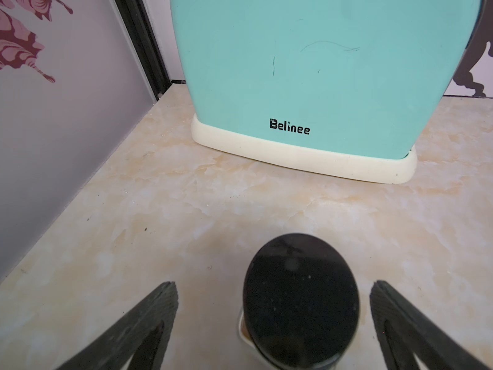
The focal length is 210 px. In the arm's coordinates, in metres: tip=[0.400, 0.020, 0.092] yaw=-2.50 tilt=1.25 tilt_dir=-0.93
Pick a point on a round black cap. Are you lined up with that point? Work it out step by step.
Round black cap: pixel (299, 298)
Spot straight below the gripper: (271, 294)
Gap right in the picture ~ 0.010 m
Gap up in the picture ~ -0.009 m
Picture right, in the arm's axes = (cos(yaw), sin(yaw)) = (cos(-2.50), sin(-2.50)) = (-0.801, -0.598)
Picture up, in the arm's axes = (-sin(yaw), cos(yaw)) = (0.598, -0.801)
Move = gap right * picture right + gap up * picture up = 0.010 * (-0.801, -0.598) + (-0.009) * (0.598, -0.801) = (-0.013, 0.001) m
Target = tip + move = (0.400, 0.020) + (-0.013, 0.001) = (0.387, 0.021) m
Length of the move = sqrt((-0.013)**2 + 0.001**2) = 0.013 m
Lined up (within 0.02 m)? 0.013 < 0.02, so yes
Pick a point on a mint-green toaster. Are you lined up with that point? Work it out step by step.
Mint-green toaster: pixel (309, 80)
Spot straight below the gripper: (271, 294)
Gap right in the picture ~ 0.032 m
Gap up in the picture ~ 0.145 m
Picture right, in the arm's axes = (cos(yaw), sin(yaw)) = (cos(-2.50), sin(-2.50)) = (-0.801, -0.598)
Picture up, in the arm's axes = (-sin(yaw), cos(yaw)) = (0.598, -0.801)
Move = gap right * picture right + gap up * picture up = 0.032 * (-0.801, -0.598) + 0.145 * (0.598, -0.801) = (0.061, -0.135) m
Target = tip + move = (0.400, 0.020) + (0.061, -0.135) = (0.461, -0.115) m
Length of the move = sqrt(0.061**2 + (-0.135)**2) = 0.148 m
Lined up (within 0.02 m)? 0.148 >= 0.02, so no
